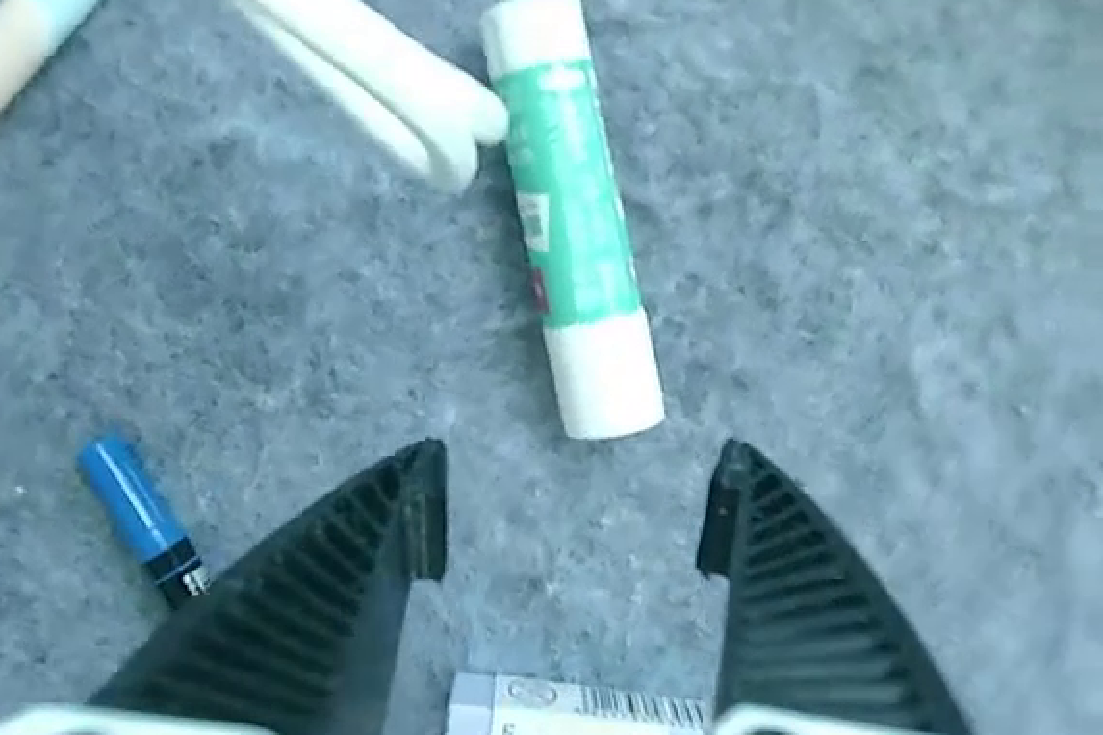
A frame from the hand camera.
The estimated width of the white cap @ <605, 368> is 1.9 cm.
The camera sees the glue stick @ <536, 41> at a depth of 15.7 cm.
